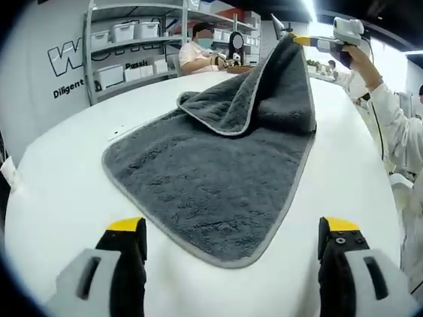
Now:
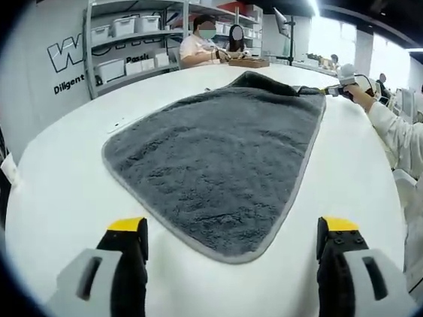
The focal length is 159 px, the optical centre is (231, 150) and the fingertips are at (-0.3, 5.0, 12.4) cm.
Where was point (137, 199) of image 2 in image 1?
[138, 206]
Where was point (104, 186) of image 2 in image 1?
[104, 193]
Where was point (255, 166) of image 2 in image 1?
[252, 175]
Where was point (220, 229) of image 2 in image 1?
[217, 236]
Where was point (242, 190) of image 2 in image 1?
[238, 198]
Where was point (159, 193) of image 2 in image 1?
[159, 201]
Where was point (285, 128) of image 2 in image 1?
[280, 136]
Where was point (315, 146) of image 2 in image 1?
[310, 153]
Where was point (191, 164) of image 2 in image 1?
[190, 173]
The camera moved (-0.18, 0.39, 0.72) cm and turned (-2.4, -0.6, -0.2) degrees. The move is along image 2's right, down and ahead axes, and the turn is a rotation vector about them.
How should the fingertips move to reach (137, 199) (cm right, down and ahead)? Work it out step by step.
In image 1: (138, 206)
Lens distortion: too large to triangulate
Depth ≈ 15.6 cm
Right of the camera ≈ -11.0 cm
Down from the camera ≈ 5.8 cm
From the fingertips = (right, down, depth) - fingertips = (-11.0, 5.8, 15.6) - (-0.3, 5.0, 12.4) = (-10.7, 0.8, 3.2) cm
If I closed now, would that point be between the fingertips? no
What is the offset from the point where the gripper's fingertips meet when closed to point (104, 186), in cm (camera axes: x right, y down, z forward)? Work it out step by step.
In image 1: (104, 193)
Lens distortion: too large to triangulate
Depth ≈ 16.5 cm
Right of the camera ≈ -17.9 cm
Down from the camera ≈ 5.1 cm
From the fingertips = (right, down, depth) - fingertips = (-17.9, 5.1, 16.5) - (-0.3, 5.0, 12.4) = (-17.6, 0.1, 4.1) cm
If I closed now, would that point be between the fingertips? no
